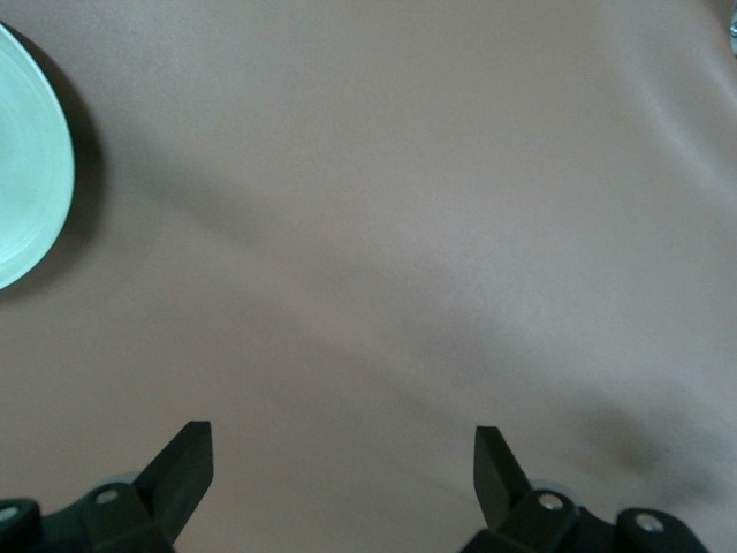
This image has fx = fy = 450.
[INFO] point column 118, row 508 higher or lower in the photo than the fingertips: lower
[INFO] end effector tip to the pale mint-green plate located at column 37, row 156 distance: 0.29 meters
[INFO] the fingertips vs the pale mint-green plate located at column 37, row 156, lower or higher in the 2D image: lower
